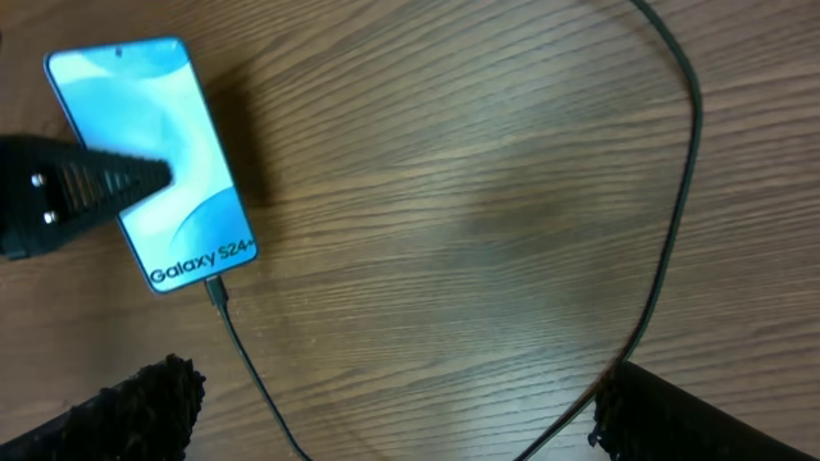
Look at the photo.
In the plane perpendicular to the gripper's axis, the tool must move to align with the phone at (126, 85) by 168 mm left and 48 mm up.
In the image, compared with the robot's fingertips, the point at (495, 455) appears lower.
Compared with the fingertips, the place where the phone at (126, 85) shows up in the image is higher.
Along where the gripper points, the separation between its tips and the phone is 186 mm.
